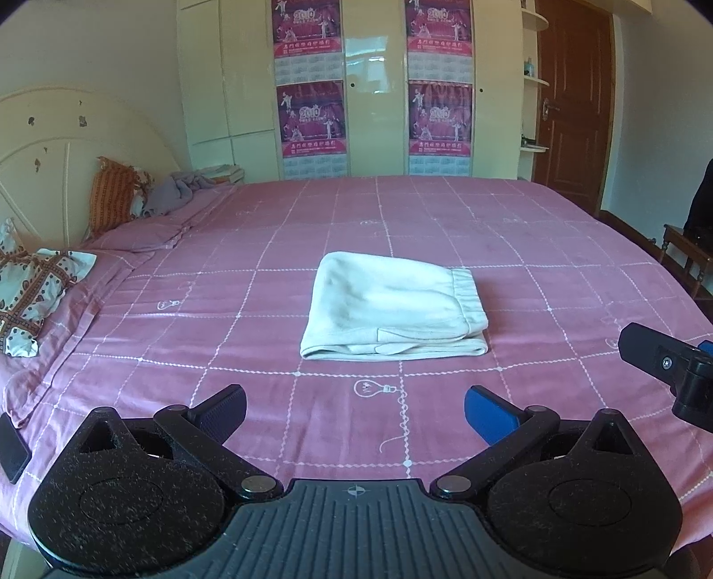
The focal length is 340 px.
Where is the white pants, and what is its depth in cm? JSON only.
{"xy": [391, 311], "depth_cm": 53.2}
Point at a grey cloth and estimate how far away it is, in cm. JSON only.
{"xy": [174, 192], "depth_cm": 115.6}
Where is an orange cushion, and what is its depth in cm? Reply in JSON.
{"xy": [112, 195], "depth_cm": 93.1}
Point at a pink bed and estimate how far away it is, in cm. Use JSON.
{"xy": [513, 250], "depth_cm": 74.5}
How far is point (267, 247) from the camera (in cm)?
81.5
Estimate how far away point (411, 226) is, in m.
0.869
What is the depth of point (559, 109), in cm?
192.2
